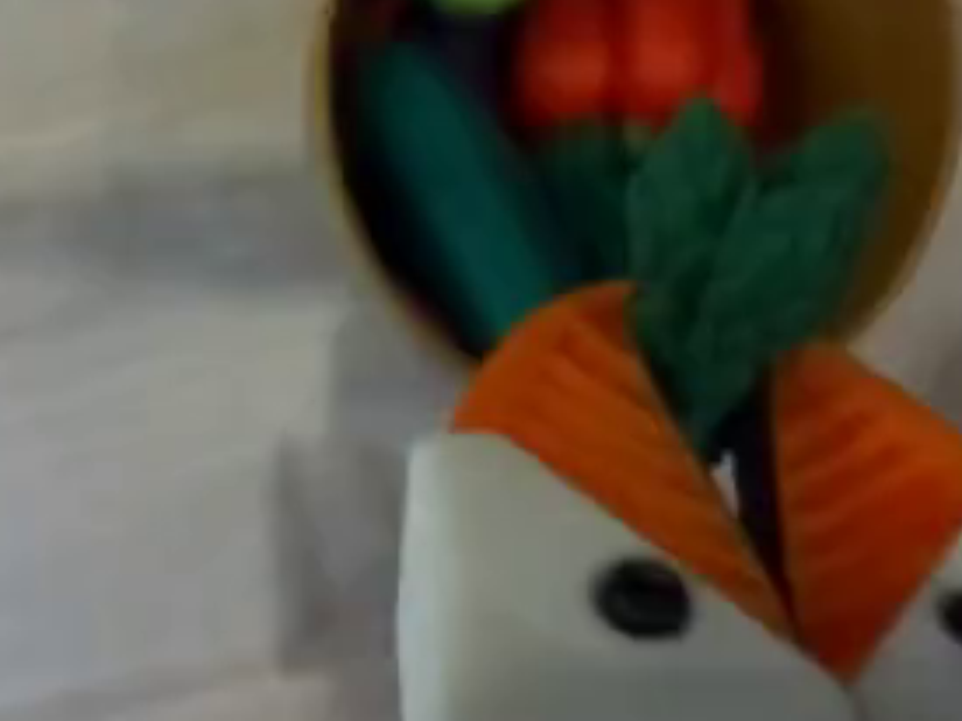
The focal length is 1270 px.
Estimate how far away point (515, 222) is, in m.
0.268
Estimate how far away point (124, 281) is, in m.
0.351
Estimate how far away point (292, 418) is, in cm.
35.3
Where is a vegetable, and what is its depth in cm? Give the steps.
Pixel: (638, 40)
Edge pixels: (528, 13), (748, 9)
Span in pixels = √((748 - 528)² + (13 - 9)²) = 220 px
Actual span ≈ 5.3 cm
Depth = focal length × actual span / span in pixels = 1270 × 5.3 / 220 = 30.6 cm
